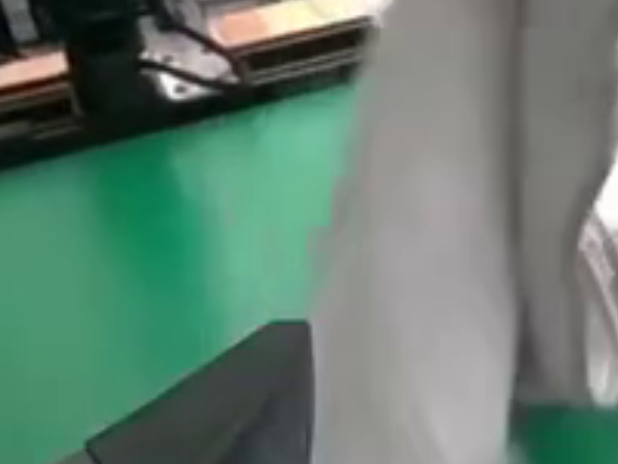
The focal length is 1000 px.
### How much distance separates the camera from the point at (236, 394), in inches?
3.4in.

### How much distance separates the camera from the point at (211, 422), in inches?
3.2in.

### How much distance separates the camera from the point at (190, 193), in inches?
27.8in.

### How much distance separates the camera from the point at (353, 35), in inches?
33.3in.

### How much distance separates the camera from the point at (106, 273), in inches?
25.5in.

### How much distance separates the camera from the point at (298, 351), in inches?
3.8in.

